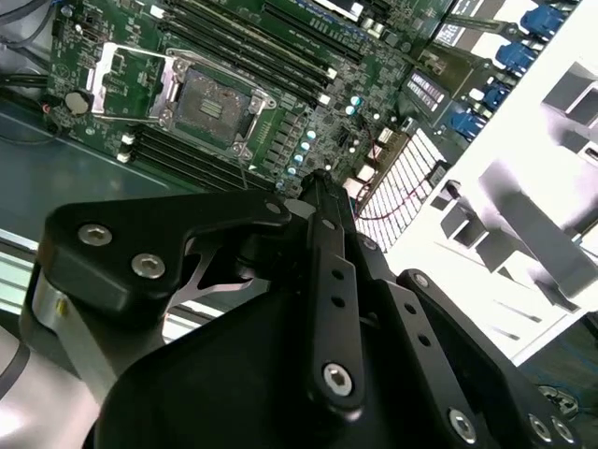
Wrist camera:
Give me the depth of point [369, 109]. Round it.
The depth of point [369, 109] is 33 centimeters.
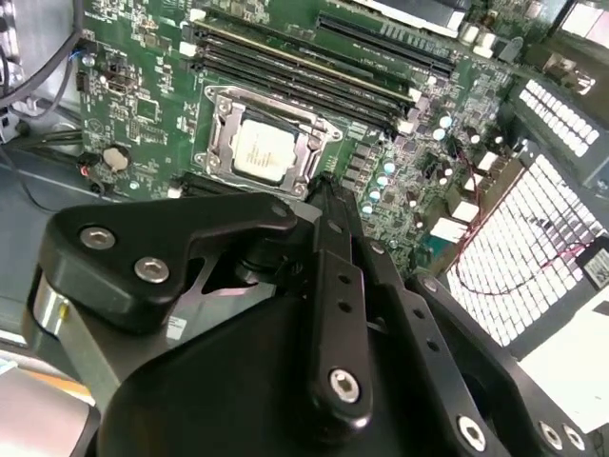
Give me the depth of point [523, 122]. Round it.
The depth of point [523, 122] is 22 centimeters.
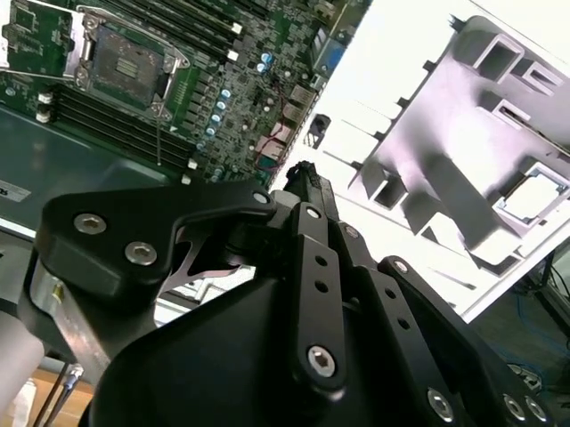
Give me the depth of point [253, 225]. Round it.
The depth of point [253, 225] is 11 centimeters.
